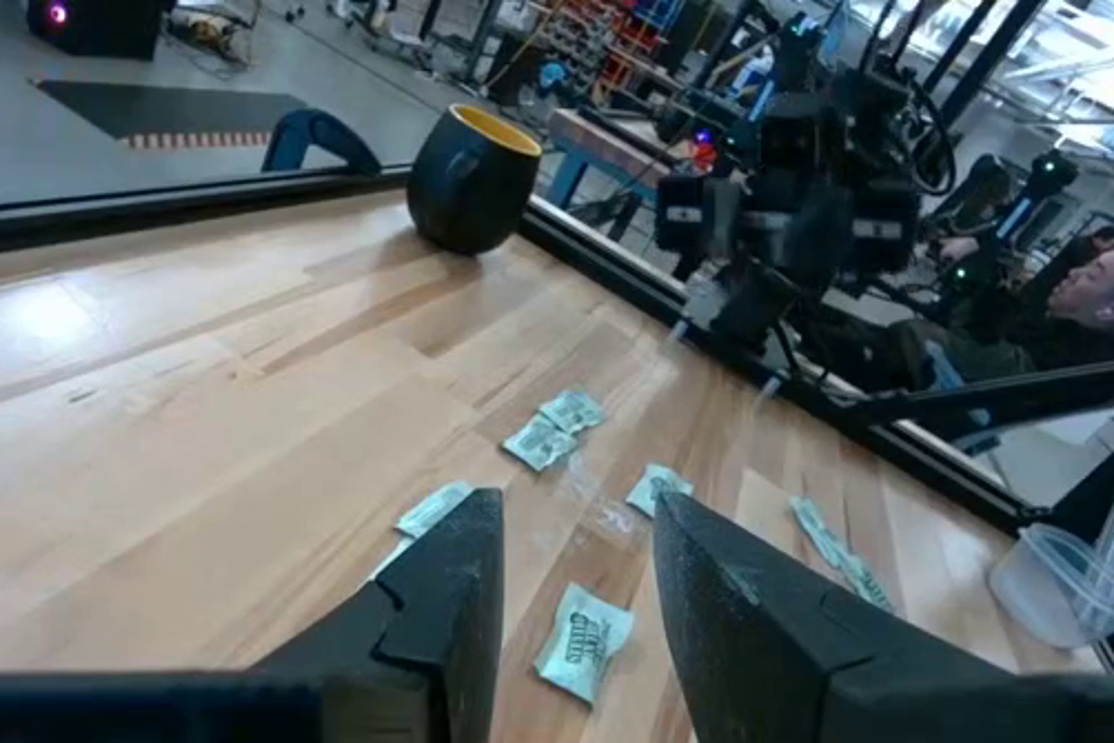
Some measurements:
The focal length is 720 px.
* **the green packet @ (593, 624) grasp width (cm):** 3
